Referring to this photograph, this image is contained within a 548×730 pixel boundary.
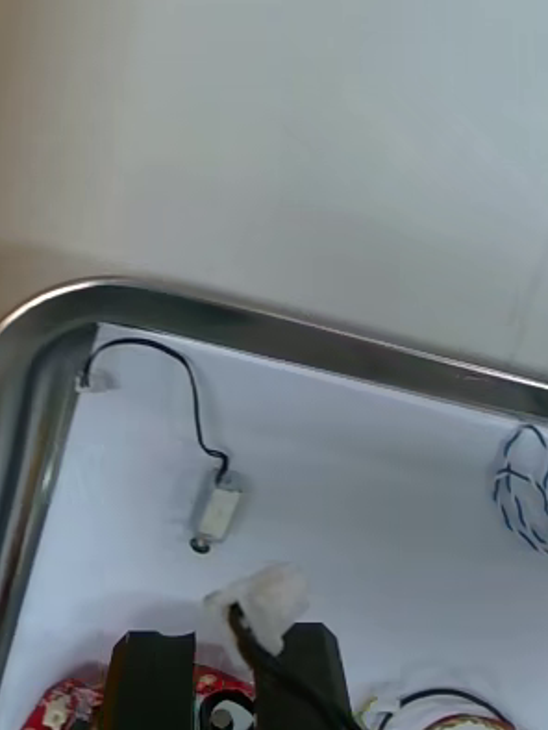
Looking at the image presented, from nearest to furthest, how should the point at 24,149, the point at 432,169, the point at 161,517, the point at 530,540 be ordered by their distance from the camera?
the point at 24,149 < the point at 432,169 < the point at 161,517 < the point at 530,540

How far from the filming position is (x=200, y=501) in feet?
0.795

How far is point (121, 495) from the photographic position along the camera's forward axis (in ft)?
0.774

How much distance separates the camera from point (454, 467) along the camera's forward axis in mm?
257

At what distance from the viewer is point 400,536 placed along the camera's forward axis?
0.263 metres

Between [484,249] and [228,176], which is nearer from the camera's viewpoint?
[228,176]

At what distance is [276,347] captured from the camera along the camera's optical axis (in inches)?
7.75

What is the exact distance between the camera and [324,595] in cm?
26.6

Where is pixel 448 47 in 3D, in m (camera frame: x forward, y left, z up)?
(0.207, -0.051, 0.092)

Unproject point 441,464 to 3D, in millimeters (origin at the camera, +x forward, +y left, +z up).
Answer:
(255, -57, -33)

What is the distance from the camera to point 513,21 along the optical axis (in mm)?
208

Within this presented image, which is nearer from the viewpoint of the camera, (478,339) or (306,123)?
(306,123)

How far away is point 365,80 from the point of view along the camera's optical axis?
0.206m

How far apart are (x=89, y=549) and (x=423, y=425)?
0.117m

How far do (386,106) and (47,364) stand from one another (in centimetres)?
12.3

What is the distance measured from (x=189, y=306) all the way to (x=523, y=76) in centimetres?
12.2

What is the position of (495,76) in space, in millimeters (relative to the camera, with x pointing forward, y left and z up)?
(213, -66, 85)

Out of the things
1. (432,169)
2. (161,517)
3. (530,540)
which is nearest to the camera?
(432,169)

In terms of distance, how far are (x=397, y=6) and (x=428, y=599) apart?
202 mm

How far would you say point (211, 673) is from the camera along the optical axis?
0.824 ft

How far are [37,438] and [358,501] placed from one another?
0.356 feet

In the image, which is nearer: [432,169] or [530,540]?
[432,169]

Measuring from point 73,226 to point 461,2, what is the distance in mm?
129
